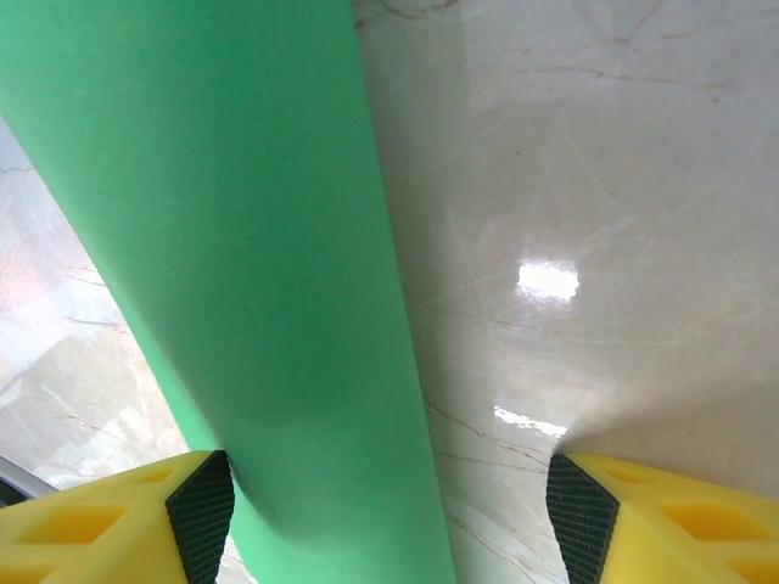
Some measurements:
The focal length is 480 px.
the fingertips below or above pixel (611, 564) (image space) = above
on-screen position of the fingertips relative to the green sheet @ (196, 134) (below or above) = below
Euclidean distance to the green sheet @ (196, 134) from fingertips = 7.0cm
